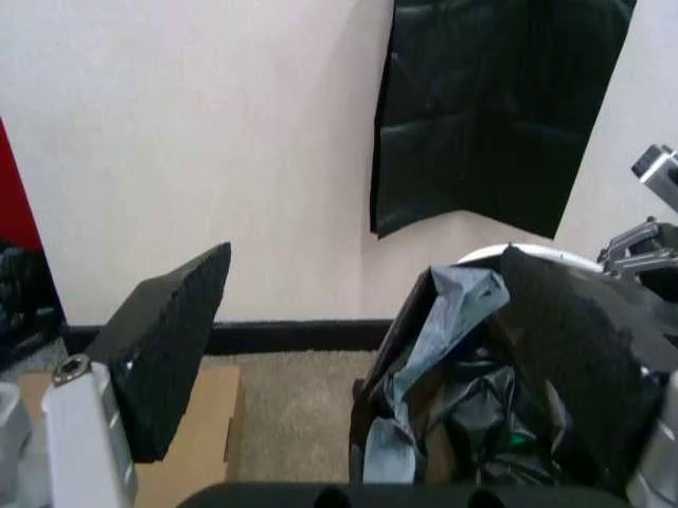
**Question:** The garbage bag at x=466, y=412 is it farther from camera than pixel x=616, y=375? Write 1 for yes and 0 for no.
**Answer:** 1

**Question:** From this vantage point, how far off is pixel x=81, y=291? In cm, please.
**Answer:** about 52.4cm

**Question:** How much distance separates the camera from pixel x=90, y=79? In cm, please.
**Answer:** about 41.3cm

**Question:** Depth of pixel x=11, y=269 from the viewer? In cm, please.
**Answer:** about 60.9cm

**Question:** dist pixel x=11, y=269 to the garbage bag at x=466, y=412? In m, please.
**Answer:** about 0.788m

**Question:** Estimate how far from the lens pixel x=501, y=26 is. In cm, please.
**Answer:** about 40.8cm

